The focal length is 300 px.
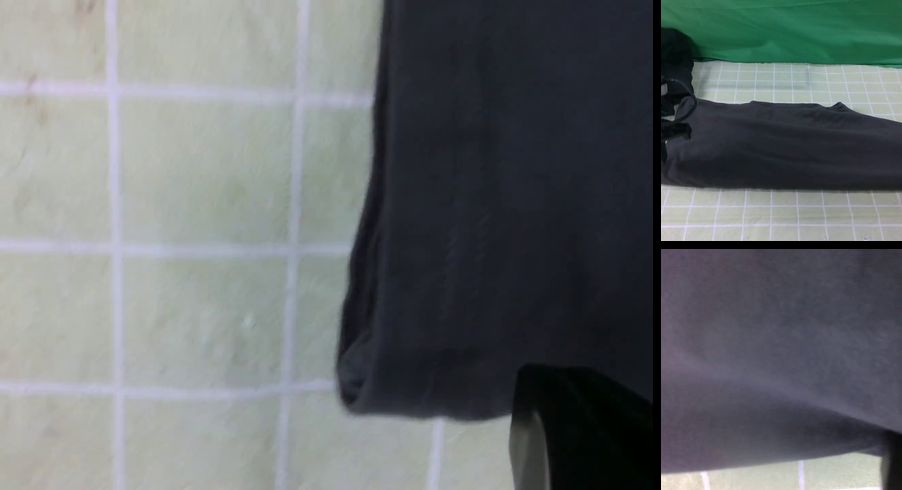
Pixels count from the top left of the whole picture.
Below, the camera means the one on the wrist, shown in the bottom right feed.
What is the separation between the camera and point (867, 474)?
14.8 centimetres

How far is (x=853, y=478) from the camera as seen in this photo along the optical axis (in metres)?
0.149

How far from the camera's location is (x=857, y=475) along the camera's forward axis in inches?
5.85

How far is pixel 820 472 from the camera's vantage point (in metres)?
0.149
